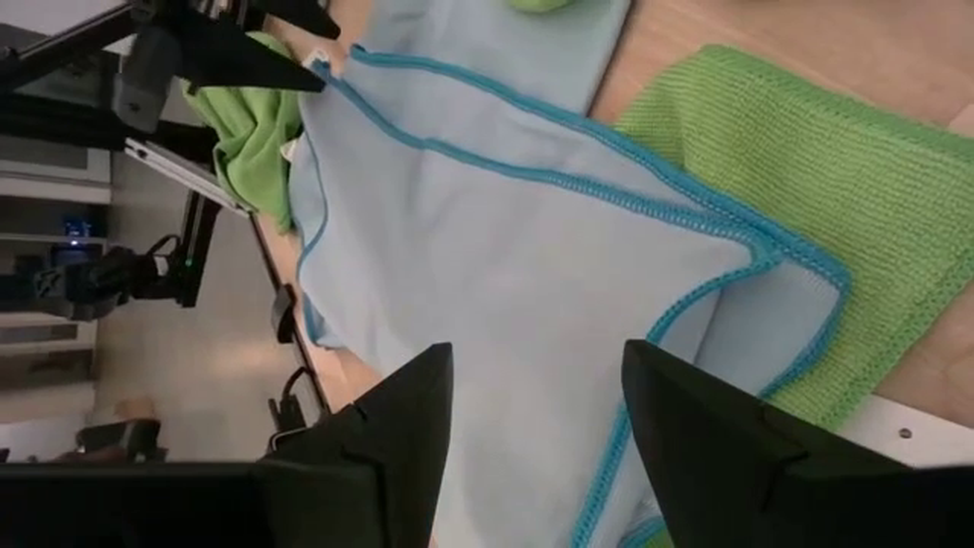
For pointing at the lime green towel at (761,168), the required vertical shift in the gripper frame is up.
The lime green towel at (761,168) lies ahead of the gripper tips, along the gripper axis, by 0.064 metres.
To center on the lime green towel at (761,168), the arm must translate right.
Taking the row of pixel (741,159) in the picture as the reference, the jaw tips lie below it.
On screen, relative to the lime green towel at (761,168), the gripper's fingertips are lower.
